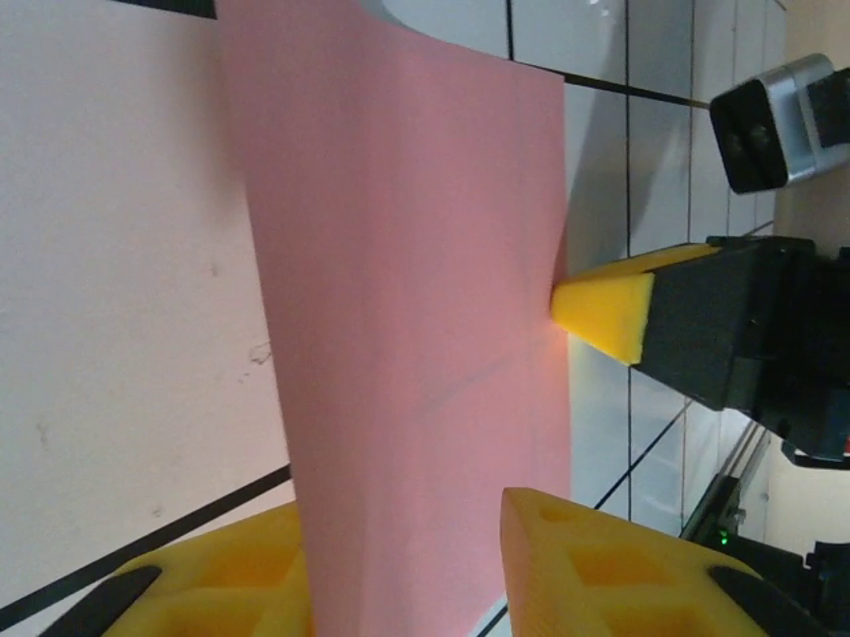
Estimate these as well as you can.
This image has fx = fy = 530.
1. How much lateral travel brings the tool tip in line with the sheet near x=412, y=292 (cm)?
Left 0.5cm.
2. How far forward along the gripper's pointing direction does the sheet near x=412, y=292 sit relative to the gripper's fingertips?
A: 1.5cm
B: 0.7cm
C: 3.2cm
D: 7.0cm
D: 7.0cm
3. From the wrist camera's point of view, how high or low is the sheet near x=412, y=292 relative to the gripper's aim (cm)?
Up 1.3cm.
